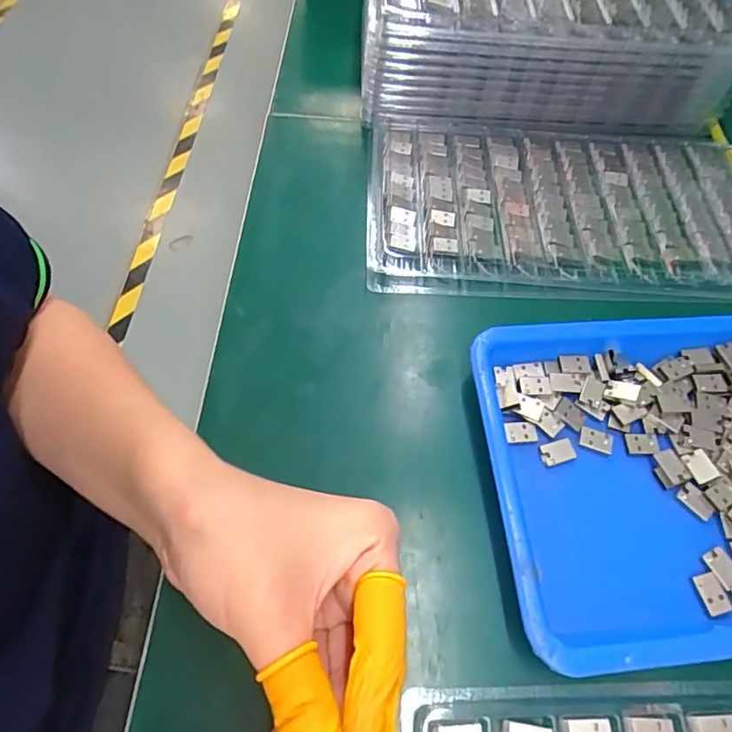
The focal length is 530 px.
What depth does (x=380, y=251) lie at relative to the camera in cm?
34.9

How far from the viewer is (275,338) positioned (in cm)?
32.7

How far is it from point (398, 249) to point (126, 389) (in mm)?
188

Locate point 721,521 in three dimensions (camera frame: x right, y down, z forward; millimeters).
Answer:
(185, 81, 270)

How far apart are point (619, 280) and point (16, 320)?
1.159 feet

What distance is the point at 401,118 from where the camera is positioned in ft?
1.40

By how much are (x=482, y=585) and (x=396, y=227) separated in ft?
0.76

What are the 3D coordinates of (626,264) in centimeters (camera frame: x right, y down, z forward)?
(18.0, -7.0, 35.3)

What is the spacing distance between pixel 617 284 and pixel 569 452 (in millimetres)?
131

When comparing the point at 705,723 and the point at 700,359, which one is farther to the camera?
the point at 700,359

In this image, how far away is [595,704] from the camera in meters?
0.23

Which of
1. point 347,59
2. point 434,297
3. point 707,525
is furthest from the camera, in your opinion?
point 347,59

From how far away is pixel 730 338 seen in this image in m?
0.31

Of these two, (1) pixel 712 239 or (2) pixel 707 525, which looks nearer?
(2) pixel 707 525

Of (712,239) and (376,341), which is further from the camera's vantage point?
(712,239)

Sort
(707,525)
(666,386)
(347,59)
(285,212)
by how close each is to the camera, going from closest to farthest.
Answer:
(707,525), (666,386), (285,212), (347,59)

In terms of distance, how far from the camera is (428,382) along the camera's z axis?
0.32m

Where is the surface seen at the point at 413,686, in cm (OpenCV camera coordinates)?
(2.2, 14.1, 24.3)

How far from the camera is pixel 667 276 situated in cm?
35.0

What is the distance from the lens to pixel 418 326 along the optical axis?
1.097ft

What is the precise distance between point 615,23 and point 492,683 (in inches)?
16.59

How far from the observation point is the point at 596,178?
393 millimetres

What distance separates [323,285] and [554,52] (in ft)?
0.81
